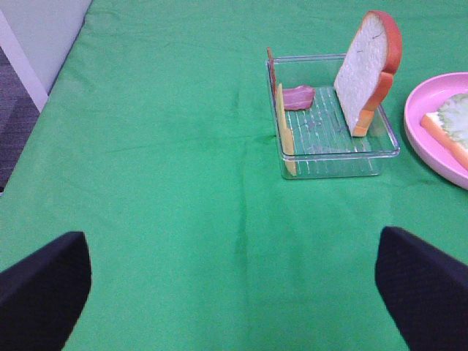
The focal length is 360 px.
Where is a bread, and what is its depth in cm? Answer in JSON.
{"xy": [363, 83], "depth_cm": 44.7}
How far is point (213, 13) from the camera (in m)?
0.695
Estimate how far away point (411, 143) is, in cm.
46.0
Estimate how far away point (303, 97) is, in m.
0.523
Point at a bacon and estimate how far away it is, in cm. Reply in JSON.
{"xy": [297, 98], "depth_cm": 52.3}
